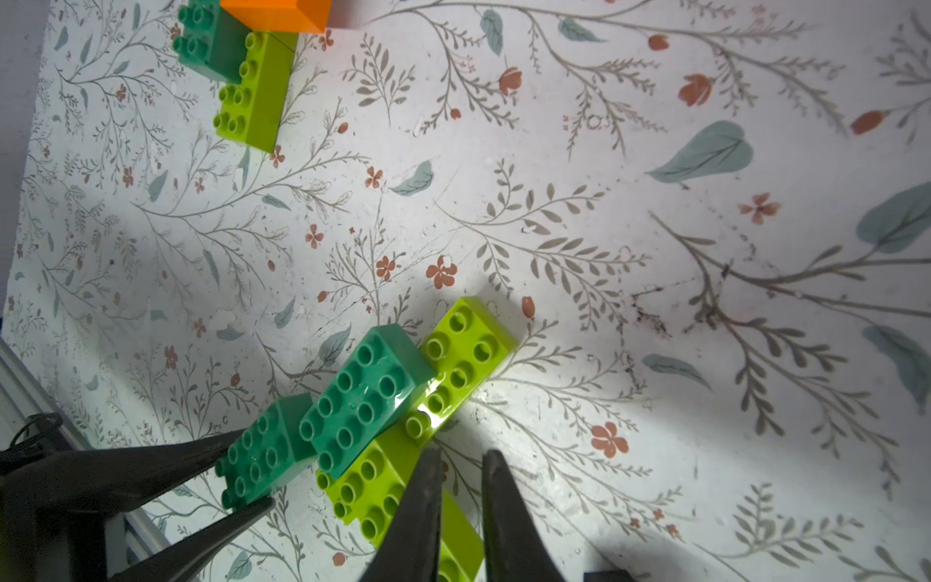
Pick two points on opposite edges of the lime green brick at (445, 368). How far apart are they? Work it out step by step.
Physical size: about 2.9 cm
Opposite edges: (422, 347), (471, 393)
Size in pixels = sqrt((471 - 422)^2 + (393 - 347)^2) = 67 px
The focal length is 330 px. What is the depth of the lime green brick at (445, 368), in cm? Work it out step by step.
Depth = focal length * physical size / size in pixels = 330 * 2.9 / 67 = 14.3 cm
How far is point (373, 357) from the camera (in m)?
0.137
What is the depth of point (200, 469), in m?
0.186
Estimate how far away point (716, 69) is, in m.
0.127
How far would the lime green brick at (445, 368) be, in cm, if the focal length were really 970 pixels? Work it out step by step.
Depth = focal length * physical size / size in pixels = 970 * 2.9 / 67 = 42.0 cm
